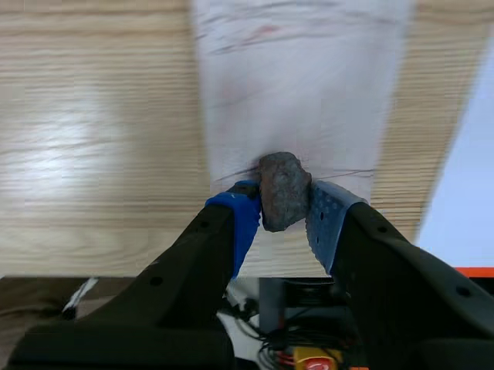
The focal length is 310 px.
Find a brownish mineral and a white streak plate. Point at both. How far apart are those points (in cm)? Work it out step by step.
Brownish mineral: pixel (284, 189), depth ≈ 12.9 cm
White streak plate: pixel (301, 100), depth ≈ 10.1 cm
Offset across the image ≈ 3.0 cm
Depth offset = 12.9 - 10.1 = 2.8 cm
Total distance = sqrt(offset across the image^2 + depth offset^2) = sqrt(3.0^2 + 2.8^2) = 4.1 cm
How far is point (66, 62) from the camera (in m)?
0.105
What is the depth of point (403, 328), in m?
0.085
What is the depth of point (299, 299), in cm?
41.4
